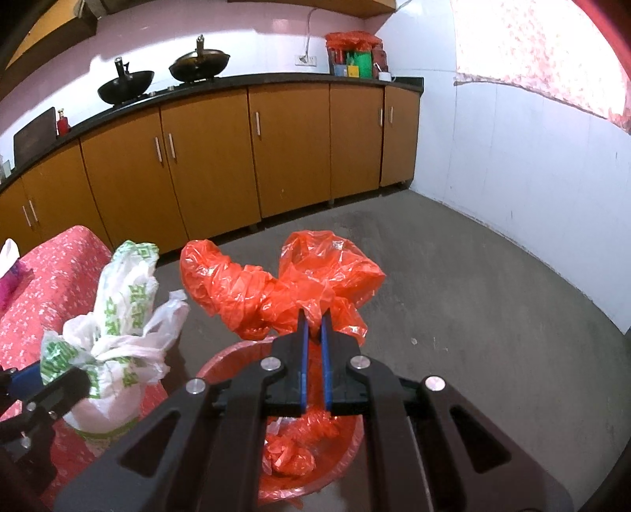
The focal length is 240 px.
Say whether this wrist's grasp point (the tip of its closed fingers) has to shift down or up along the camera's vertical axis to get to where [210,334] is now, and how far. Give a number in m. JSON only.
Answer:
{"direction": "down", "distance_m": 0.228}

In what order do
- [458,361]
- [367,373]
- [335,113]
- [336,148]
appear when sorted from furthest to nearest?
[336,148] > [335,113] > [458,361] > [367,373]

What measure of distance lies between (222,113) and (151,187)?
43.5 centimetres

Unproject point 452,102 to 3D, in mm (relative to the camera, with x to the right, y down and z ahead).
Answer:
(874, -978, 1110)

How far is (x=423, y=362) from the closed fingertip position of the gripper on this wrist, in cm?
65.3

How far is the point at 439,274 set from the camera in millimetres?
932

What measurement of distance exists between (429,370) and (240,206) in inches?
40.85

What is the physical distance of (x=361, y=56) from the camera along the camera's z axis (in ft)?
4.13

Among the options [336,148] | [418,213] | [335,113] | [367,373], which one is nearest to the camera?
[367,373]

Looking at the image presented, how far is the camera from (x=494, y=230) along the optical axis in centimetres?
120.3

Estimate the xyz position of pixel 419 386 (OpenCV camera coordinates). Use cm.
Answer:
(3.4, 4.2, 6.5)

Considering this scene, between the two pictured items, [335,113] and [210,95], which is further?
[335,113]

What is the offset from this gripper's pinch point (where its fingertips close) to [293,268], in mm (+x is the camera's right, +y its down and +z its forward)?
(-13, -30, 8)

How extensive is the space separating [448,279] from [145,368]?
103.5cm

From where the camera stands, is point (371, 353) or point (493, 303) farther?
point (493, 303)

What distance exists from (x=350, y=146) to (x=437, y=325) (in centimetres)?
101.8

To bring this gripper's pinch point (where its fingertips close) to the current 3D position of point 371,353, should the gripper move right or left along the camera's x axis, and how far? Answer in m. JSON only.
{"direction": "right", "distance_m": 0.170}

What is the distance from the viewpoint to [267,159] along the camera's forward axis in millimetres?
1056

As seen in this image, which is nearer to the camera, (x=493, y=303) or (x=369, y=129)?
(x=493, y=303)

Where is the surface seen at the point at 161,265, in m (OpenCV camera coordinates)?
(-0.769, 0.040, 1.045)

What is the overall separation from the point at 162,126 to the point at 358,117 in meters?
0.99

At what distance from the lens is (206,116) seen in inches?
31.70

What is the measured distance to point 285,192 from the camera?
1.20m

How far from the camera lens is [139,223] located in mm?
869

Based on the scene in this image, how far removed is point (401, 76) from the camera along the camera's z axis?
1321mm

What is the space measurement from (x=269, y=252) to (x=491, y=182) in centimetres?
133.5

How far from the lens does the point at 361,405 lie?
0.208 ft
